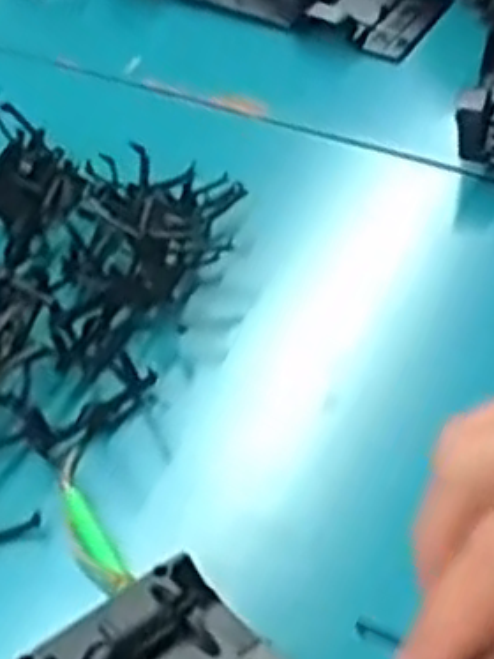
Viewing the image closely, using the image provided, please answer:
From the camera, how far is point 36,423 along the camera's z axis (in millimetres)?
432

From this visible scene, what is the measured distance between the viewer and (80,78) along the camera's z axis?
59.1cm

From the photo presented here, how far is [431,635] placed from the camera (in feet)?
0.894

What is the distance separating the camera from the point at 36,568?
41.9cm

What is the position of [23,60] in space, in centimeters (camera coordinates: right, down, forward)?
(-12.1, -14.6, 60.5)

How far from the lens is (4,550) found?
41.8 centimetres

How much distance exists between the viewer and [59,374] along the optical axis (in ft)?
1.485

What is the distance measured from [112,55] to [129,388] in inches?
8.97

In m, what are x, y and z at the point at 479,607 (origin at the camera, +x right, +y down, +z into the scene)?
(0.054, 0.065, 0.263)

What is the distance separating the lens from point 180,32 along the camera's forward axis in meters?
0.614

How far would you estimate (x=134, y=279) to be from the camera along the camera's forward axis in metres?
0.472

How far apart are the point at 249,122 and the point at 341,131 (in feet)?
0.163

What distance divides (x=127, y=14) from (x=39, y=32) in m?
0.050

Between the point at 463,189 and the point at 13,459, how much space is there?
0.240 m

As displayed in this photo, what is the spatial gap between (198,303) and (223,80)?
0.486ft

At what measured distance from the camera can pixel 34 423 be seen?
431mm

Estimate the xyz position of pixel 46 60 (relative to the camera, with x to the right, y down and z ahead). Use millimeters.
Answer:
(-107, -144, 598)
